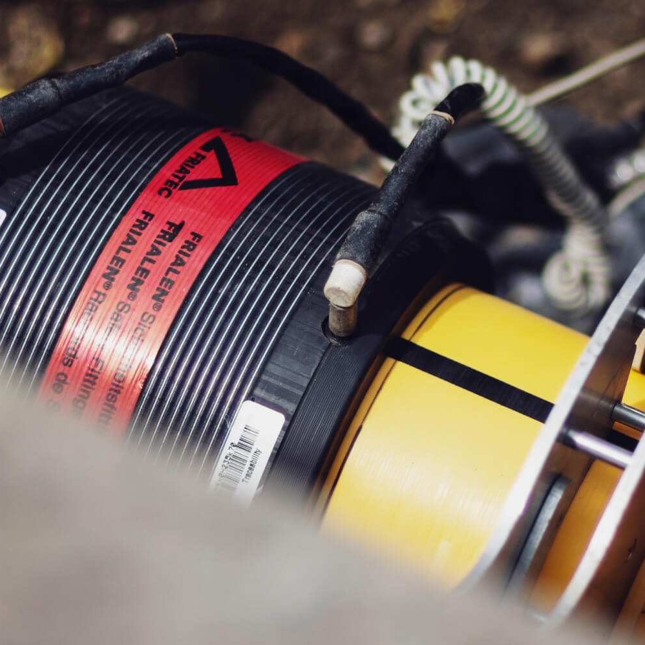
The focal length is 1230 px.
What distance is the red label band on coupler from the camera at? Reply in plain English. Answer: About 31.5 inches.
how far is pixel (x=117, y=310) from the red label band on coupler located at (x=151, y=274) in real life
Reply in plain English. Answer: Somewhere around 1.2 inches.
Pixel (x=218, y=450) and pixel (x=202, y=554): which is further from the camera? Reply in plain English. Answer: Pixel (x=218, y=450) is further away.
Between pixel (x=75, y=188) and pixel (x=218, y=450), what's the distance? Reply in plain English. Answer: Roughly 8.1 inches in a straight line.
